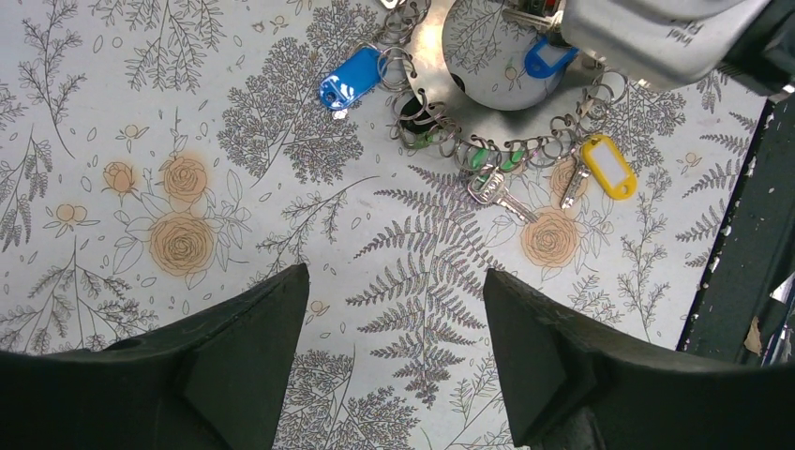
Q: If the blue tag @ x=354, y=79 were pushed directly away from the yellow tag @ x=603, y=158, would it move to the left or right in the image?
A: Left.
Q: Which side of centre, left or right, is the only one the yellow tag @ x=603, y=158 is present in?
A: Right.
